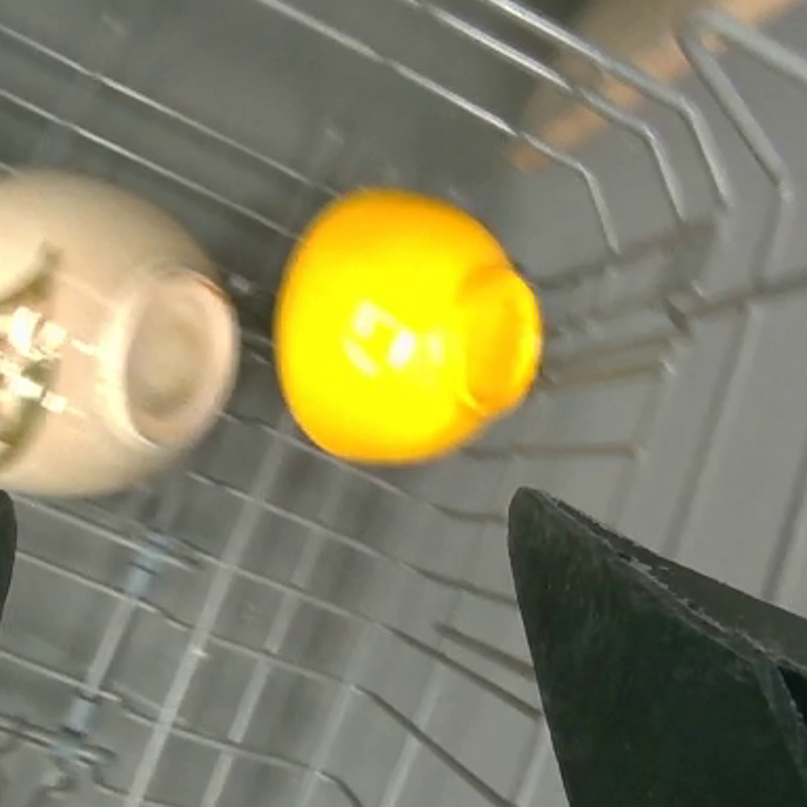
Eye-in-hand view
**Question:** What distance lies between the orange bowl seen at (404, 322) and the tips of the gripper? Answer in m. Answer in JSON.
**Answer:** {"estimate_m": 0.150}

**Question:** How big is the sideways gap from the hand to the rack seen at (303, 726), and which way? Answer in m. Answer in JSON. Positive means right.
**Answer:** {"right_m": 0.014}

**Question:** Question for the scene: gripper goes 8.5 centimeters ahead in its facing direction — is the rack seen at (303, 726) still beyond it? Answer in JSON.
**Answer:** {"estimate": false}

